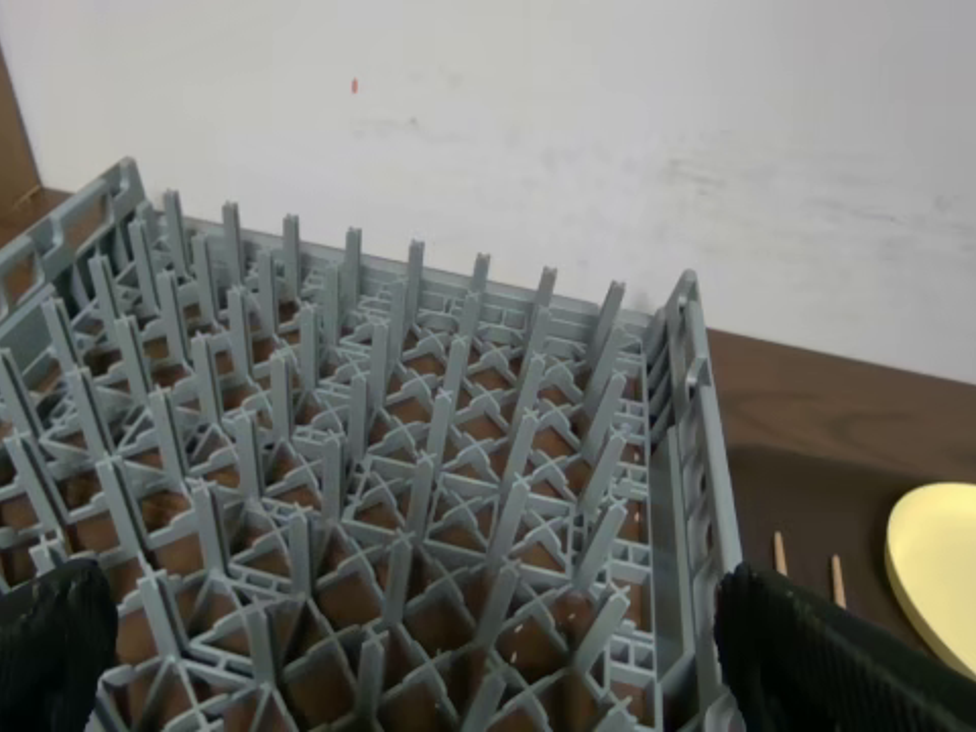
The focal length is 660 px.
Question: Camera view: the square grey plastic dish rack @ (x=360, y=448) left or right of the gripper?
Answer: Easy: left.

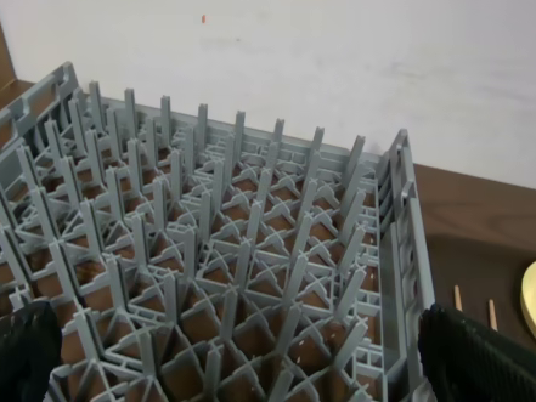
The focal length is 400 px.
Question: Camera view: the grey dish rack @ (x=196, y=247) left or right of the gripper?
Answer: Easy: left.

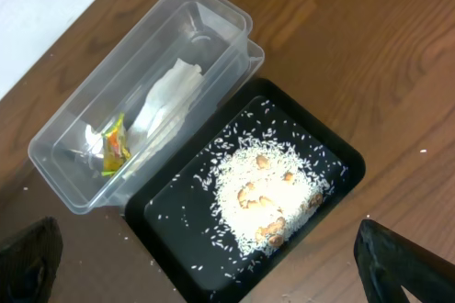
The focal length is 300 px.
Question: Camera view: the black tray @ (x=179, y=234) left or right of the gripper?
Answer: Easy: left.

